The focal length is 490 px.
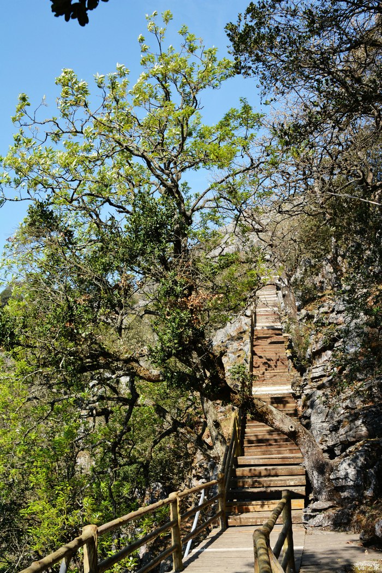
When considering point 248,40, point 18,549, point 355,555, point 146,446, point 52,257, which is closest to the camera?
point 355,555

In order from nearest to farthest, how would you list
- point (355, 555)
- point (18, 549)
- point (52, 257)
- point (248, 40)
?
point (355, 555), point (248, 40), point (52, 257), point (18, 549)

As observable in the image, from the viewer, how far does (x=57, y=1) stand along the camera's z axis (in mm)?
2480

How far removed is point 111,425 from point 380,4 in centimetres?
1299

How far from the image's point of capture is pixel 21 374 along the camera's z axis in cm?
1120

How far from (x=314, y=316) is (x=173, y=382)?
11.2 meters

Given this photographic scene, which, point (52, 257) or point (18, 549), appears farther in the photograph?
point (18, 549)

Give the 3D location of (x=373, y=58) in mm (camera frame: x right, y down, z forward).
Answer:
(2903, -3624, 7863)

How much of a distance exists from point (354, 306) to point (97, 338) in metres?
5.95

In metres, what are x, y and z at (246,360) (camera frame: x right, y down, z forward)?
(2.18, 2.90, 19.27)

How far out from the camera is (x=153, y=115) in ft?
38.2

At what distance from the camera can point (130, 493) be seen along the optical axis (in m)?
14.8

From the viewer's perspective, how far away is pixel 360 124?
12.4m

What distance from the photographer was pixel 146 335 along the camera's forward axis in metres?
19.6

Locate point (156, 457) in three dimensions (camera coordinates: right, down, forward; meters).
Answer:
(-1.14, 5.69, 16.48)

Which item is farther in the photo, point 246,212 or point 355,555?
point 246,212

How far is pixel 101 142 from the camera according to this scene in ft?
38.8

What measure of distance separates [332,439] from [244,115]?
828 cm

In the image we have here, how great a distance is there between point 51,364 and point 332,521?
22.4 ft

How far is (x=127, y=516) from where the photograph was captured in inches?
223

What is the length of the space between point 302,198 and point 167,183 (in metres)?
3.34

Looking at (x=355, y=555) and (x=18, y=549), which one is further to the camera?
(x=18, y=549)

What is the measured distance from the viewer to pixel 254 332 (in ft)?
80.2
